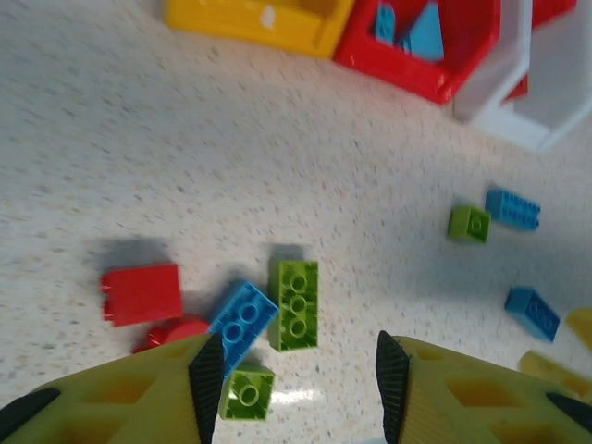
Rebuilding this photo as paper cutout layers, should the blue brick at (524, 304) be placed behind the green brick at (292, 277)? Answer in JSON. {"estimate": "yes"}
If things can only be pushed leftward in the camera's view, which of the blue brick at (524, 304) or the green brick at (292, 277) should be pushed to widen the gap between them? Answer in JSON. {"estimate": "the green brick"}
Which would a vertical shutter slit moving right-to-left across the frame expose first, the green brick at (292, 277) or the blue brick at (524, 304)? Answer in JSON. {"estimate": "the blue brick"}
